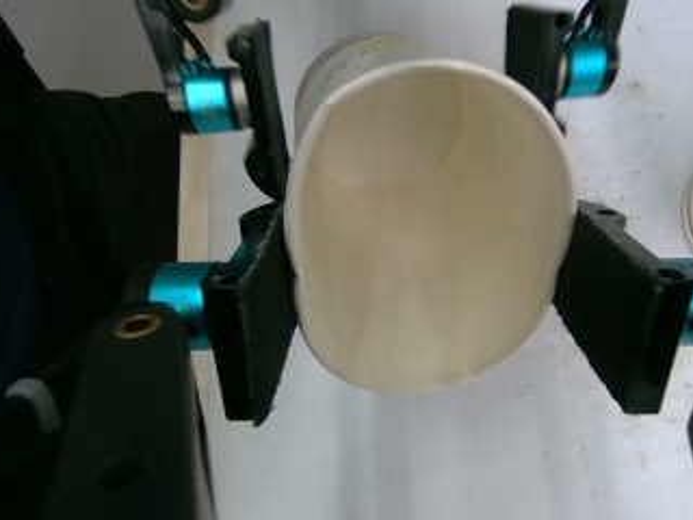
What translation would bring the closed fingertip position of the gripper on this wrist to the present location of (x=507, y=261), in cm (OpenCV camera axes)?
(2.0, -0.6, 0.1)

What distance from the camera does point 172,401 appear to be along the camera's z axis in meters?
0.059

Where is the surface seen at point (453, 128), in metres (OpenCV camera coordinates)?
(0.033, -0.041, 0.144)

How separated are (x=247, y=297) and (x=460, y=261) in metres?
0.070

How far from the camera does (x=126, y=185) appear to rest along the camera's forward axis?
0.311 metres

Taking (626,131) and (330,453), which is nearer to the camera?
(330,453)

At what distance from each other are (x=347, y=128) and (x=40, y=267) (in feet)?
0.672

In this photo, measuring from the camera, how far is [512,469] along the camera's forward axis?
0.569 ft

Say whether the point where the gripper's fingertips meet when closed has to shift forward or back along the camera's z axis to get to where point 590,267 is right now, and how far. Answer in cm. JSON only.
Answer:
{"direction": "back", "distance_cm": 2.5}

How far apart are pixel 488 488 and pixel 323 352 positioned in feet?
0.381

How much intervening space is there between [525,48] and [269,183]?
0.240 ft

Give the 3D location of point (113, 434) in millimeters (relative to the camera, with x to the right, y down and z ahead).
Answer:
(-26, 19, 55)

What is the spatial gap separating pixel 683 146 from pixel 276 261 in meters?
0.226

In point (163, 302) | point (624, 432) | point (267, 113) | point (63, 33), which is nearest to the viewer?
point (163, 302)

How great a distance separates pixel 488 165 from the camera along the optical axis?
4.75 inches

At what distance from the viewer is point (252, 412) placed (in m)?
0.078

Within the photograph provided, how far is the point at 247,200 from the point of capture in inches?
8.24

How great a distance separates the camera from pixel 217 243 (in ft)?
0.667

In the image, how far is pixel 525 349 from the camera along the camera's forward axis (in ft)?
0.614

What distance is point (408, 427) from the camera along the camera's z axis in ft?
0.588

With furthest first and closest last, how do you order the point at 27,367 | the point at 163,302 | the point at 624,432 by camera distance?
the point at 27,367 → the point at 624,432 → the point at 163,302

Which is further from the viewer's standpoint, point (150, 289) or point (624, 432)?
point (624, 432)

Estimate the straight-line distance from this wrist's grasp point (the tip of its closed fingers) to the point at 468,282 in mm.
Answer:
15

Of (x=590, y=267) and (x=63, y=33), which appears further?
(x=63, y=33)

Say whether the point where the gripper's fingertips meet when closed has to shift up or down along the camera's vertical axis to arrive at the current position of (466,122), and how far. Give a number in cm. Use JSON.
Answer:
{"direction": "up", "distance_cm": 4.6}

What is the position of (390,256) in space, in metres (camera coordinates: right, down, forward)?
(0.013, -0.001, 0.135)
